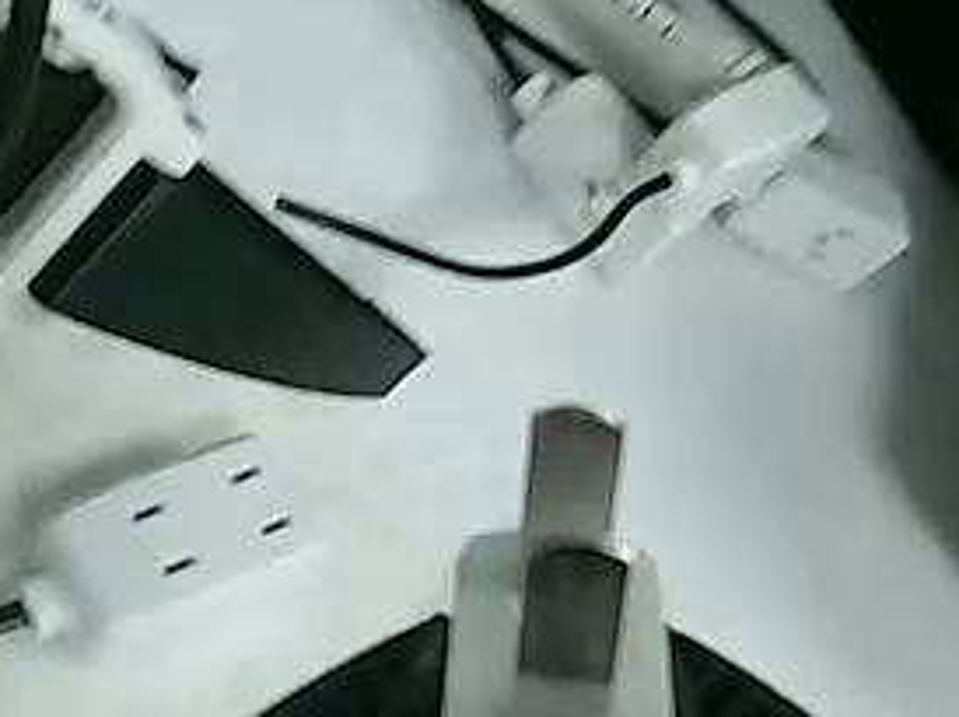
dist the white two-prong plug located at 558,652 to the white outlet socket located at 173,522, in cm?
approximately 20.3 cm
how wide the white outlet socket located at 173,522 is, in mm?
approximately 25 mm
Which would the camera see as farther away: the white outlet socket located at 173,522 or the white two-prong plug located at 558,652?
the white outlet socket
